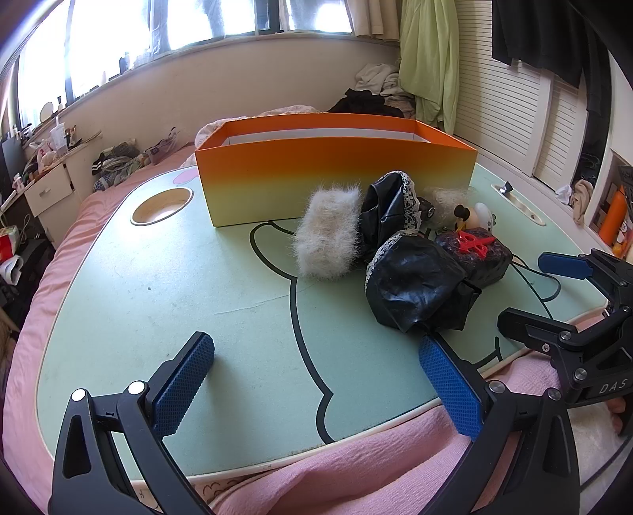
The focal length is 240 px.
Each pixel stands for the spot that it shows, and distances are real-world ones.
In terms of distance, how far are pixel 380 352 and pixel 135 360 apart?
0.471 ft

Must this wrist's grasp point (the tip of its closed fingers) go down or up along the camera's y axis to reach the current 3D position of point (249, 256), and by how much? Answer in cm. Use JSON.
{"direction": "up", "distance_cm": 4.3}

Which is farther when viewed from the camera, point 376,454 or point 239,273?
point 239,273

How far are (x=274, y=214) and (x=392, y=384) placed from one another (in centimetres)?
15.8

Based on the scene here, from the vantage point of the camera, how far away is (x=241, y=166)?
0.543 feet

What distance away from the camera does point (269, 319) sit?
0.443 ft

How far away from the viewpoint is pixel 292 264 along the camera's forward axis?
0.547 ft

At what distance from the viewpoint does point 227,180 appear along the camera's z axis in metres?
0.171

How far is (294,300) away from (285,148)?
0.354 ft

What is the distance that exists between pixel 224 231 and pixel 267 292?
81 mm

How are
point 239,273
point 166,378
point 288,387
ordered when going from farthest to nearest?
point 239,273 → point 288,387 → point 166,378

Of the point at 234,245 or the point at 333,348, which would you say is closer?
the point at 333,348

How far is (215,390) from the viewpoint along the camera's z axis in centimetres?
10.2

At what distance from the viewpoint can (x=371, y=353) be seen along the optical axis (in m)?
0.119

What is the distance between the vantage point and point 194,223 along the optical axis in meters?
0.205

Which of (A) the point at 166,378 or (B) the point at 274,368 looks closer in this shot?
(A) the point at 166,378

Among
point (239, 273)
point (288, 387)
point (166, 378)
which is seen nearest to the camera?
point (166, 378)

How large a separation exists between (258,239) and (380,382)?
0.136m

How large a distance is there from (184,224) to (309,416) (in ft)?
0.653

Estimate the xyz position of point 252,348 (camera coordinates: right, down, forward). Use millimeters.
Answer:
(-36, 43, 121)

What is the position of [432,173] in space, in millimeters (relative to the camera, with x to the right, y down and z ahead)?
(102, -85, 191)

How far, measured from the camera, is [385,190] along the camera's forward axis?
13.3 centimetres

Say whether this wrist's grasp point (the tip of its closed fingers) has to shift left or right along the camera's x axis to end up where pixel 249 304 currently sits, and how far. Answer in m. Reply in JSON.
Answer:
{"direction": "left", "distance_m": 0.042}

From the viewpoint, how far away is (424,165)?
18.4cm

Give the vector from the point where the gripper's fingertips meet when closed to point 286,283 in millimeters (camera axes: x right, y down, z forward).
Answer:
(-21, -25, 24)

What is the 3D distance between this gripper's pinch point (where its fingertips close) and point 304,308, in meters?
0.018

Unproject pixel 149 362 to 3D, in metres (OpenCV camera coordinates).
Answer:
(-0.099, 0.055, 0.108)
